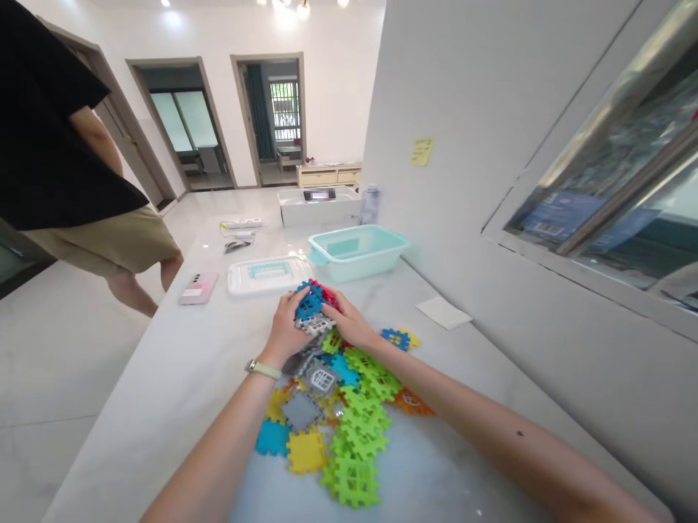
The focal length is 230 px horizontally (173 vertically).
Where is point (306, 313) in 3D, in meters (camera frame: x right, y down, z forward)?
(-0.075, 0.120, 0.383)

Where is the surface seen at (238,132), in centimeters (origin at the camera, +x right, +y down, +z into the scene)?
(-162.4, -253.1, 304.8)

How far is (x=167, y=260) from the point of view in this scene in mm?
974

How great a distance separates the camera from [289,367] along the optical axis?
40.6cm

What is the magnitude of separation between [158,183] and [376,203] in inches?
142.48

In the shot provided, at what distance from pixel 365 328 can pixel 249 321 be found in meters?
0.273

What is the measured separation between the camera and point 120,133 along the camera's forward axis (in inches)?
78.05

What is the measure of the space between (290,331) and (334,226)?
0.805 meters

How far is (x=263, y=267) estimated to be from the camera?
25.74 inches

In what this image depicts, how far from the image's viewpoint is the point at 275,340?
1.171ft

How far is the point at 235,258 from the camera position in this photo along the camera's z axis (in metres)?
0.698

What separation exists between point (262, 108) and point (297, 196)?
256.21 inches

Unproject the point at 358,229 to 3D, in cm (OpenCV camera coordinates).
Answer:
(2.1, -12.5, 68.9)

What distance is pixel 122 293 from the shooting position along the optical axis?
89.0 cm

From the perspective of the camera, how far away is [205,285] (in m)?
0.562

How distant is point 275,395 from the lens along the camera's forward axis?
35.2 centimetres
